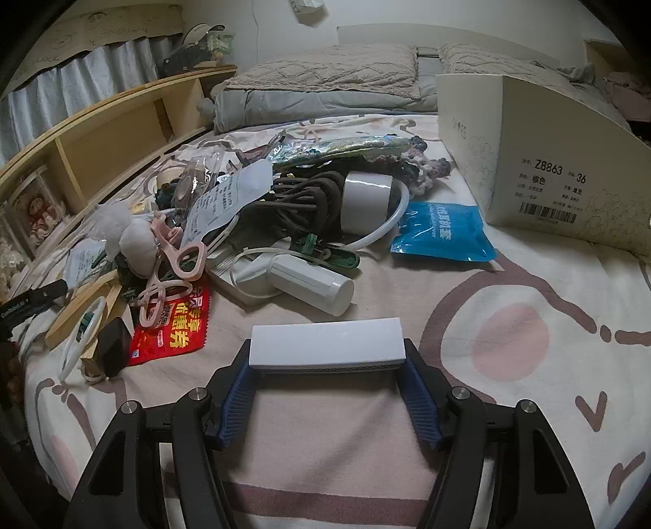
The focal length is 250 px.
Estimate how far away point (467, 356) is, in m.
0.102
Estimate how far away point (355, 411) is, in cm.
9.6
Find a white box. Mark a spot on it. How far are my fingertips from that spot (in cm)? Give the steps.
Where the fingertips would meet: at (325, 351), depth ≈ 12.9 cm
White box: at (326, 341), depth ≈ 9.5 cm
Ahead = object depth − fingertip depth = 9.5 − 12.9 = -3.4 cm
Right of the fingertips ≈ 0.0 cm
Down from the fingertips ≈ -1.4 cm
Distance = √(ahead² + right² + down²) = √((-3.4)² + 0.0² + (-1.4)²) = 3.7 cm
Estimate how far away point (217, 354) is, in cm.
12.2
